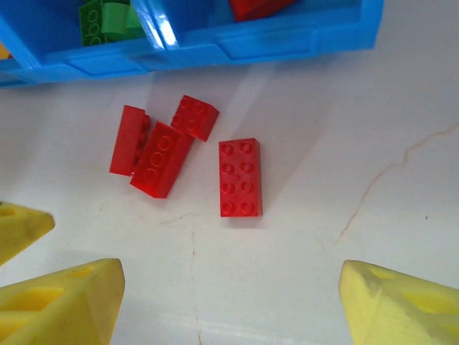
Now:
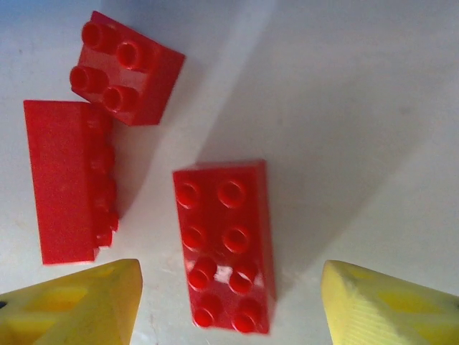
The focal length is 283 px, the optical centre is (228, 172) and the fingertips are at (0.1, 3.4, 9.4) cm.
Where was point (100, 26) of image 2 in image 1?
[188, 100]
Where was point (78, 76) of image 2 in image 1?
[176, 118]
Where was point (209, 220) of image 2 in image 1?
[234, 159]
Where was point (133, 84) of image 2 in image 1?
[199, 120]
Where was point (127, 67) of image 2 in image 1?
[198, 113]
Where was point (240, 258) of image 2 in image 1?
[248, 176]
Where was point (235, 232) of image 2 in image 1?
[246, 163]
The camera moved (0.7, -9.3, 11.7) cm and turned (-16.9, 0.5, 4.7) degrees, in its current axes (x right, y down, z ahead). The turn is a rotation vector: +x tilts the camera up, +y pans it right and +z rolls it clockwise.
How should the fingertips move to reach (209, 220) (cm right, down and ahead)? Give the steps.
Same point in image 1: (234, 159)
Lens distortion: small
Corrected for the turn = (234, 159) rotated by (16.9, -0.5, -4.7) degrees = (227, 71)
Shift in y = 71 − 220 = -149 px
Pixels from centre = 71 − 172 = -101 px
Depth = (focal length × move down − pixels from centre × move ahead) ÷ shift = (283 × (-9.3) − (-101) × 11.7) ÷ (-149) = (-2631.9 − (-1181.7)) ÷ (-149) = -1450.2 ÷ (-149) = 9.7 cm
Right of the camera = (x − centre x) × depth ÷ focal length = (209 − 228) × 9.7 ÷ 283 = -0.7 cm
Down from the camera = (y − centre y) × depth ÷ focal length = (220 − 172) × 9.7 ÷ 283 = 1.6 cm
Offset = (right, down, depth) − fingertips = (-0.7, 1.6, 9.7) − (0.1, 3.4, 9.4) = (-0.8, -1.8, 0.3) cm
Between the fingers? maybe
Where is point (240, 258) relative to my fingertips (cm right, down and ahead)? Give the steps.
Same point in image 1: (248, 176)
Lens distortion: small
Corrected for the turn = (248, 176) rotated by (16.9, -0.5, -4.7) degrees = (243, 89)
Shift in y = 89 − 258 = -169 px
Pixels from centre = 89 − 172 = -83 px
Depth = (focal length × move down − pixels from centre × move ahead) ÷ shift = (283 × (-9.3) − (-83) × 11.7) ÷ (-169) = (-2631.9 − (-971.1)) ÷ (-169) = -1660.8 ÷ (-169) = 9.8 cm
Right of the camera = (x − centre x) × depth ÷ focal length = (240 − 228) × 9.8 ÷ 283 = 0.4 cm
Down from the camera = (y − centre y) × depth ÷ focal length = (258 − 172) × 9.8 ÷ 283 = 3.0 cm
Offset = (right, down, depth) − fingertips = (0.4, 3.0, 9.8) − (0.1, 3.4, 9.4) = (0.3, -0.4, 0.4) cm
Between the fingers? maybe
